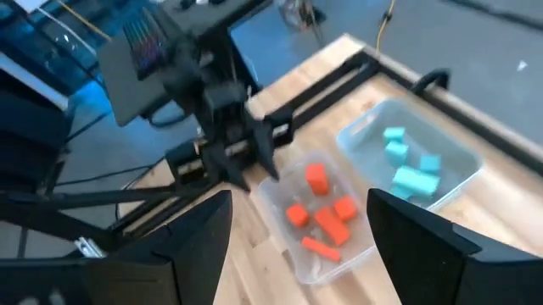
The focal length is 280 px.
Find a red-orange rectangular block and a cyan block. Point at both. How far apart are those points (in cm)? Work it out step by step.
Red-orange rectangular block: at (327, 219), depth ≈ 47.0 cm
Cyan block: at (413, 180), depth ≈ 44.2 cm
Offset across the image ≈ 15.2 cm
Depth offset = 47.0 − 44.2 = 2.8 cm
Distance = √(offset across the image² + depth offset²) = √(15.2² + 2.8²) = 15.5 cm
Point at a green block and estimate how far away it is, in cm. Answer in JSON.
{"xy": [394, 132], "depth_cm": 48.3}
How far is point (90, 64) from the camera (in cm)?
291.1
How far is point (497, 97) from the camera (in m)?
1.43
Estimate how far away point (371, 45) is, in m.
2.01
